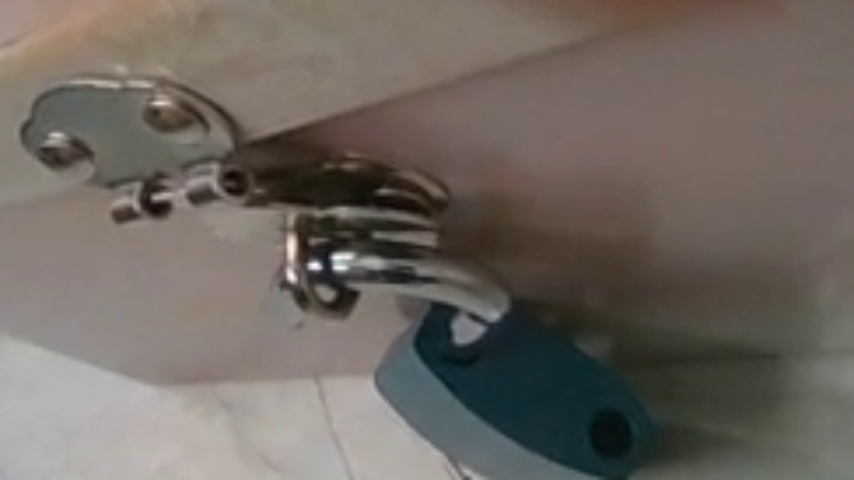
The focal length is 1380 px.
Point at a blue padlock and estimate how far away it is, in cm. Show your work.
Pixel: (530, 415)
Opposite edges: (459, 467), (574, 343)
Size in the image = √((574 − 459)² + (467 − 343)²) = 169 px
True size ≈ 1.8 cm
Depth = focal length × true size ÷ size in the image = 1380 × 1.8 ÷ 169 = 14.7 cm
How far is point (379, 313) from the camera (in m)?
0.158
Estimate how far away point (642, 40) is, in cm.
8.7
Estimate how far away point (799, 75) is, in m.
0.087
